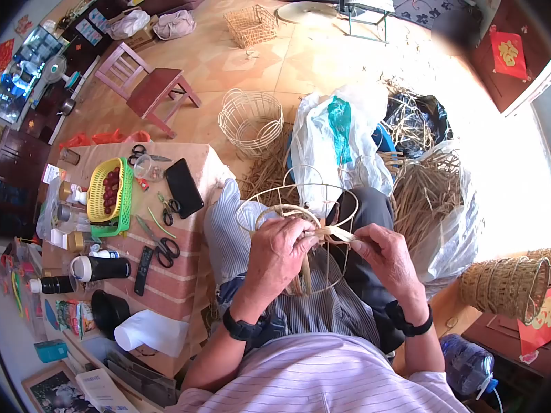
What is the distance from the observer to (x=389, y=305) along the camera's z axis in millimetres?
344

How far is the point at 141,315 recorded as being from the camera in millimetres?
448

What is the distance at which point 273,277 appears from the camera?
0.941 feet

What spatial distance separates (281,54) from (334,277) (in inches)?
51.62

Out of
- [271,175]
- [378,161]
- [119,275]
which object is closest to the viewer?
[119,275]

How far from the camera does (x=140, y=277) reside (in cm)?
48.0

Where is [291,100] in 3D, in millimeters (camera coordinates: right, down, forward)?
(85, -568, 1023)

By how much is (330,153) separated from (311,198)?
20.4 cm

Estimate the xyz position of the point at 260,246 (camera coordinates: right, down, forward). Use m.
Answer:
(-0.022, 0.059, 0.308)

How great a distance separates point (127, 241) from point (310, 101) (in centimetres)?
84.6

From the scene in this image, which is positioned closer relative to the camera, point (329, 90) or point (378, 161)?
point (378, 161)

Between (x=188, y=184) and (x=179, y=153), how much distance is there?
0.451 feet

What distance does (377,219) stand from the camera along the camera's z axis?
0.413m

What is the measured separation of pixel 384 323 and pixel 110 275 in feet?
2.547

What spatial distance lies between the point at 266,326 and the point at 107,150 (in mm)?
822

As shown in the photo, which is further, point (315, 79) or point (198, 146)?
point (315, 79)

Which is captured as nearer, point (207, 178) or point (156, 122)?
point (207, 178)

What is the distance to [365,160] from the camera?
78.8 centimetres

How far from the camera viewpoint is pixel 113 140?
889 millimetres

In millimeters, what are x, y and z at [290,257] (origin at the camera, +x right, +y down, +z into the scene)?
(23, 76, 311)

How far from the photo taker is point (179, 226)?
513 millimetres

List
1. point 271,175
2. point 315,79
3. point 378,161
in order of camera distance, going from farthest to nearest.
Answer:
point 315,79
point 271,175
point 378,161

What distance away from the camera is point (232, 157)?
1024 millimetres
